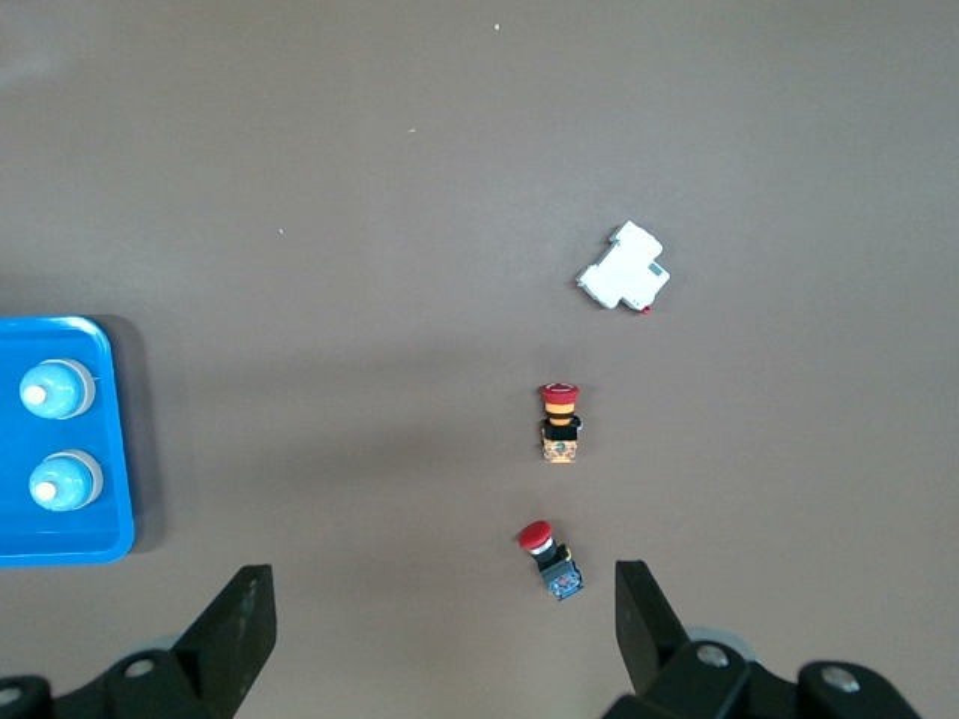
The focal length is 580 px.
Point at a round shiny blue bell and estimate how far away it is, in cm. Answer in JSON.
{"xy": [57, 390], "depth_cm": 57.8}
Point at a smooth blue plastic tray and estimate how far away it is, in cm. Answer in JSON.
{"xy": [95, 532], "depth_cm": 63.3}
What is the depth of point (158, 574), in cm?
64.7
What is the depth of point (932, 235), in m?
0.581
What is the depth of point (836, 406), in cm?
60.7
